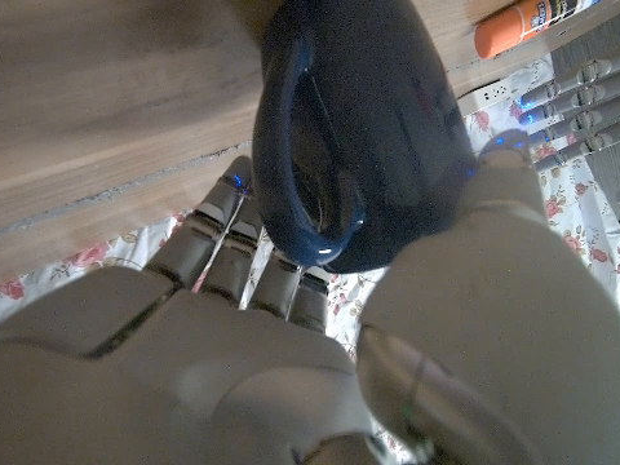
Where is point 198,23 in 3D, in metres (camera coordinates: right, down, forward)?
(-0.041, -0.071, 0.107)

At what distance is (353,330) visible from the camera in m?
0.603

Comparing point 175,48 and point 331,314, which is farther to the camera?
point 331,314

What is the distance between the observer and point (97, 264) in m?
0.443

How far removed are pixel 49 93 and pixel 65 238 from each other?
0.272m

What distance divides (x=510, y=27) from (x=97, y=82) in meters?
0.294

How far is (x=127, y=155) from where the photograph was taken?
18.4 cm

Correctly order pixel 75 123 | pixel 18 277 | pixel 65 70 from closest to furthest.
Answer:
pixel 65 70, pixel 75 123, pixel 18 277

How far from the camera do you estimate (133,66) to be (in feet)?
0.367

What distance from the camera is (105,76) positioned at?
11.0cm

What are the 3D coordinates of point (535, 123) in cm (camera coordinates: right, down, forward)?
(27.1, -12.1, 36.5)

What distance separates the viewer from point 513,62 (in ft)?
1.885

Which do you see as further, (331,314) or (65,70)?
(331,314)

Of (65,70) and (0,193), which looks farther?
(0,193)

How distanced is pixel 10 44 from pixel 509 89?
0.977m

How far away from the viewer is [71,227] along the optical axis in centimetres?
28.4

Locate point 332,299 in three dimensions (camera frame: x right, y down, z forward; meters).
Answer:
(0.045, 0.126, 0.589)

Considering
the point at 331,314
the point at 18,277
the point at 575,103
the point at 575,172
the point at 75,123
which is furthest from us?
the point at 575,172

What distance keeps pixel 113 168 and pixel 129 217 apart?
0.633 ft

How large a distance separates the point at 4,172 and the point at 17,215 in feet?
0.252

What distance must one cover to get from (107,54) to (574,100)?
1.390 ft

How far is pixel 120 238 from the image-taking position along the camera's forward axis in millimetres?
457

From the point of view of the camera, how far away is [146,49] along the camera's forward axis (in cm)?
10.7
